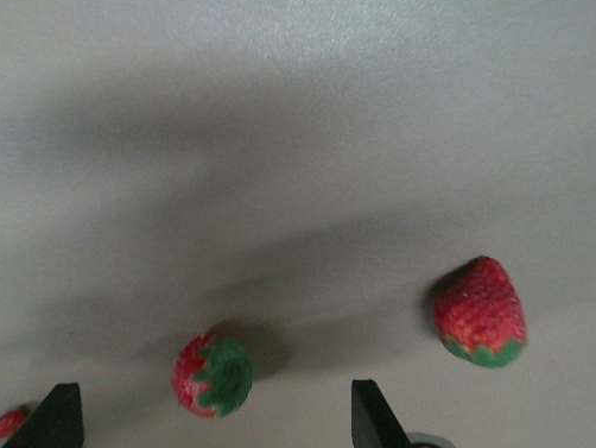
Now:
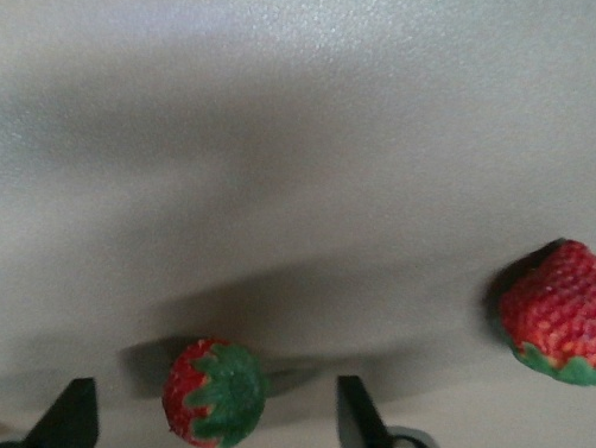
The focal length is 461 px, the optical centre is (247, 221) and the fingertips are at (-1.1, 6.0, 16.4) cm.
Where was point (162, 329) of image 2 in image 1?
[164, 301]
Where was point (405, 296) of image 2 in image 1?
[362, 299]
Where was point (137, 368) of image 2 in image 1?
[143, 331]
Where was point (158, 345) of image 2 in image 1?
[161, 313]
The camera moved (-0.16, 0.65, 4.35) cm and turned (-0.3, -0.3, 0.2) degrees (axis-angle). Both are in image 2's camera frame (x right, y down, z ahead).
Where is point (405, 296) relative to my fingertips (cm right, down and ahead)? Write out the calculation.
In image 1: (362, 299)
Lens distortion: small
Corrected for the turn = (362, 299) rotated by (0.3, 0.3, -0.2) degrees = (365, 296)
Parallax in x = 365 - 405 = -40 px
Pixels from centre = 365 - 247 = 118 px
Depth = (focal length * move right - pixels from centre * move ahead) / parallax = (461 * (-0.16) - 118 * 4.35) / (-40) = (-73.76 - 513.3) / (-40) = -587.06 / (-40) = 14.7 cm
Right of the camera = (x - centre x) * depth / focal length = (405 - 247) * 14.7 / 461 = 5.0 cm
Down from the camera = (y - centre y) * depth / focal length = (296 - 221) * 14.7 / 461 = 2.4 cm
Offset = (right, down, depth) - fingertips = (5.0, 2.4, 14.7) - (-1.1, 6.0, 16.4) = (6.1, -3.6, -1.7) cm
Between the fingers? no
